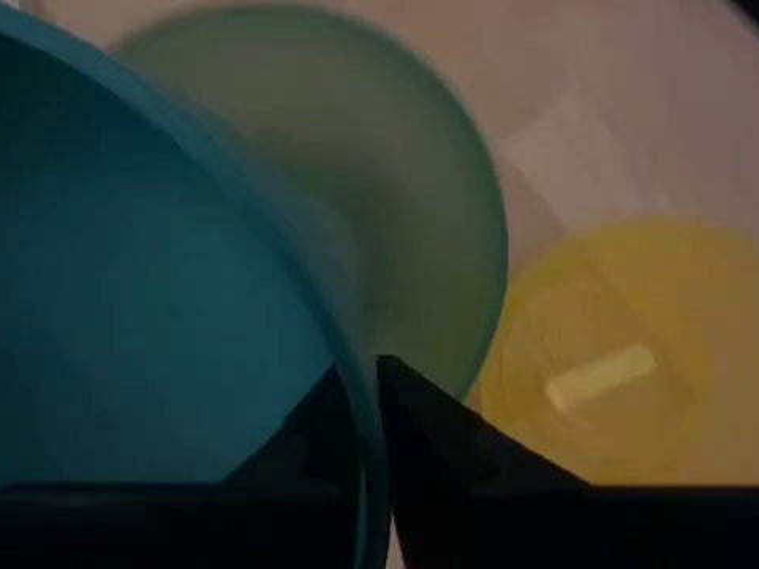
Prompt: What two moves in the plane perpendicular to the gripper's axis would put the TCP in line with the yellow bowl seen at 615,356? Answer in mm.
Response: Right: 114 millimeters, down: 46 millimeters.

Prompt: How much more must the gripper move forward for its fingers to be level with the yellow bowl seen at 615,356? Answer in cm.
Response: ~9.9 centimeters.

